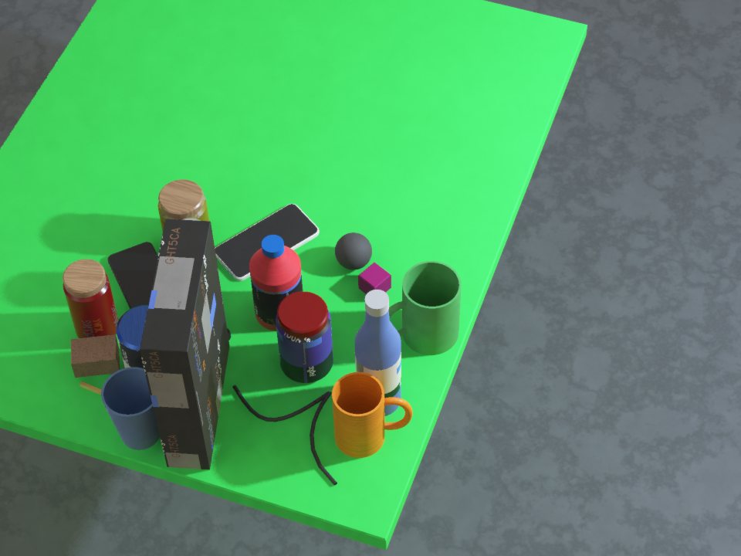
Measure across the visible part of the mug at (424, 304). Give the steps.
Actual size ≈ 13.1 cm
Edges: (422, 353), (427, 261)
Size in the image = √((427 − 422)² + (353 − 261)²) = 92 px
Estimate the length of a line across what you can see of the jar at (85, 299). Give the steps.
Actual size ≈ 6.0 cm
Edges: (68, 304), (111, 293)
Size in the image = √((111 − 68)² + (304 − 293)²) = 44 px
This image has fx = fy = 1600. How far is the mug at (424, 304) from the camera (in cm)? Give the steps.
Depth = focal length × actual size ÷ size in the image = 1600 × 13.1 ÷ 92 = 227.8 cm
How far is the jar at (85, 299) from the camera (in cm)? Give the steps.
Depth = focal length × actual size ÷ size in the image = 1600 × 6.0 ÷ 44 = 218.2 cm
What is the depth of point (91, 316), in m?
2.178
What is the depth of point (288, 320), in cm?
210.7
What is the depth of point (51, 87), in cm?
253.3
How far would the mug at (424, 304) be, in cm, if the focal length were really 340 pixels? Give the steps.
Depth = focal length × actual size ÷ size in the image = 340 × 13.1 ÷ 92 = 48.4 cm
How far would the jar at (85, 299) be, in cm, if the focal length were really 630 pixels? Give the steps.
Depth = focal length × actual size ÷ size in the image = 630 × 6.0 ÷ 44 = 85.9 cm
